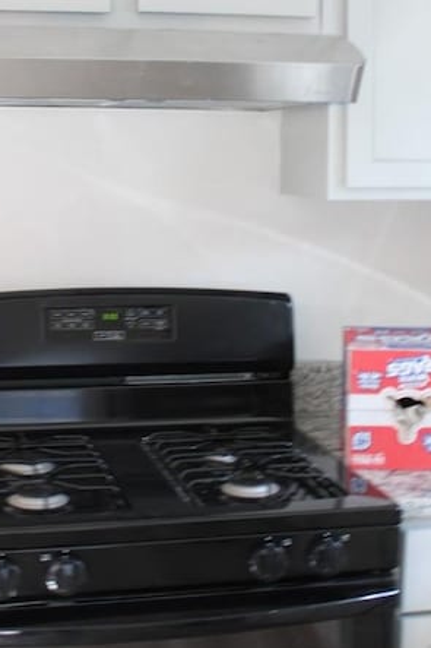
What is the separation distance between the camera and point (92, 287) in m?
2.37

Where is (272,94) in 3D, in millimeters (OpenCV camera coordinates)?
(95, -382, 1938)

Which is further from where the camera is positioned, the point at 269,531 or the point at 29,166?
the point at 29,166

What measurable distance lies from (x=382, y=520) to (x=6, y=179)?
1.00 meters

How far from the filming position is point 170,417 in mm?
2359

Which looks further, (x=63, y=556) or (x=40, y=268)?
(x=40, y=268)

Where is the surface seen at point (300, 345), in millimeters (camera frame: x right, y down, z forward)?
(180, 45, 2516)

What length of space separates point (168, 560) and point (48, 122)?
95cm

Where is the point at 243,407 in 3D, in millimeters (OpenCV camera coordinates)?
(55, 166, 2391)

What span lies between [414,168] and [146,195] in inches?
21.8

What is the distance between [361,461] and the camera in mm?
2118

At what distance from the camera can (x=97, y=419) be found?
232cm

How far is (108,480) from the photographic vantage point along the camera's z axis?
6.54 feet

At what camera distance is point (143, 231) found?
2.40 metres

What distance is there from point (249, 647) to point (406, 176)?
0.89 meters

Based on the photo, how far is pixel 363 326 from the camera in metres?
2.50

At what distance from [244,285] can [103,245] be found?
0.31m

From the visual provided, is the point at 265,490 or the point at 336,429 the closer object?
the point at 265,490

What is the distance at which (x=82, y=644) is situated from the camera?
5.82 feet

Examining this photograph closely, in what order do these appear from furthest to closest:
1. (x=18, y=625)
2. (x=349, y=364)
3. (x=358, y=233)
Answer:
(x=358, y=233) > (x=349, y=364) > (x=18, y=625)

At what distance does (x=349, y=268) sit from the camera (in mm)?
2530

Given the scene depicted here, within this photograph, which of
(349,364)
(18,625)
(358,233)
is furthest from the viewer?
(358,233)

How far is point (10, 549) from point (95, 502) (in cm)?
18
